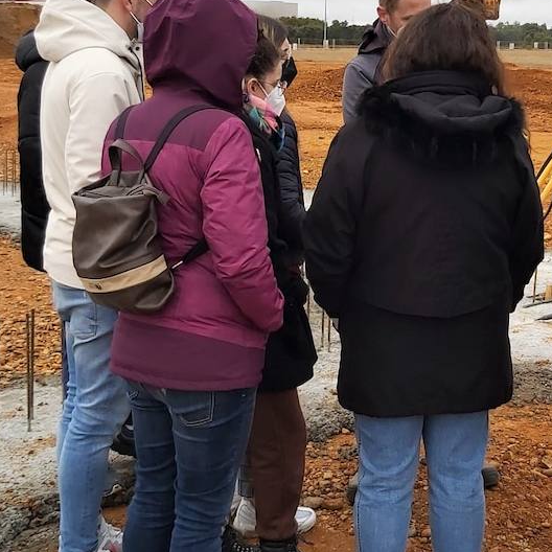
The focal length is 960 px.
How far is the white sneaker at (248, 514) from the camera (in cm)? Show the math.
Opposite edges: (233, 512), (316, 524)
Physical size across the line of sight ~ 28.5 cm
Size in pixels = sqrt((316 - 233)**2 + (524 - 512)**2) = 84 px
Depth = focal length * physical size / size in pixels = 960 * 28.5 / 84 = 325.7 cm
